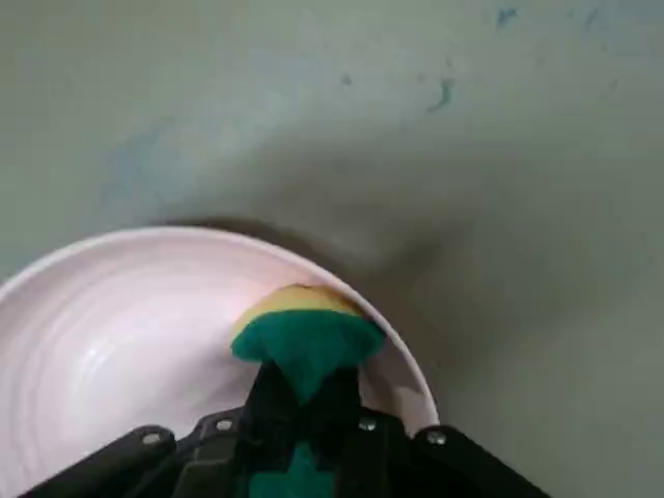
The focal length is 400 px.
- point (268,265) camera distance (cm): 15.2
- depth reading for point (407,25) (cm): 14.5
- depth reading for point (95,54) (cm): 14.7
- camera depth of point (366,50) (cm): 14.7
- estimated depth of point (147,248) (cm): 14.5
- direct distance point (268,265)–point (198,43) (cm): 8.6
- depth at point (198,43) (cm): 14.6
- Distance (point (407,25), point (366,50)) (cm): 1.7
